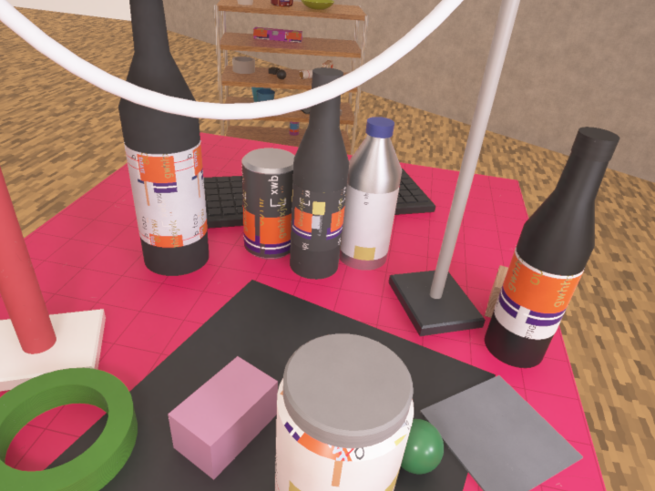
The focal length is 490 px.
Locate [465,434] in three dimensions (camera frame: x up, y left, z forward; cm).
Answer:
(-15.9, -11.6, 41.1)

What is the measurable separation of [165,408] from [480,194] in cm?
59.0

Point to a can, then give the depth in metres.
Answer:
[267,202], 0.555 metres

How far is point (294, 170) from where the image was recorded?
52.0 cm

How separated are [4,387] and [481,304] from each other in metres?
0.48

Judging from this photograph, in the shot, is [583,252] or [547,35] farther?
[547,35]

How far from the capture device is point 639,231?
6.624 ft

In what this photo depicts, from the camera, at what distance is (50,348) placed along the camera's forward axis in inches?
17.30

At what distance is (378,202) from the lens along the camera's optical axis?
54.8 centimetres

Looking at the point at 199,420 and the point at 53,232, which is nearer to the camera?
the point at 199,420

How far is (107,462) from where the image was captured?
13.64 inches

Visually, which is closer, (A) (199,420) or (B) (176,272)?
(A) (199,420)

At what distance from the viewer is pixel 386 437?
0.27 meters

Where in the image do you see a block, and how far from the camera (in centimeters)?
(223,415), 36.3 centimeters

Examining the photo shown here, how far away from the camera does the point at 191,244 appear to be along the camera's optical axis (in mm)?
551

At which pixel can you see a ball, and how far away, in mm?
(423, 448), 359 mm

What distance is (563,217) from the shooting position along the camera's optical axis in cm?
40.2

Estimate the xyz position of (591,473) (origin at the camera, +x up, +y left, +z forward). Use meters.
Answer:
(-0.184, -0.213, 0.392)

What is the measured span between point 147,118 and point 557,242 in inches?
15.07

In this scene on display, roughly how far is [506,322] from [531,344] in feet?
0.10
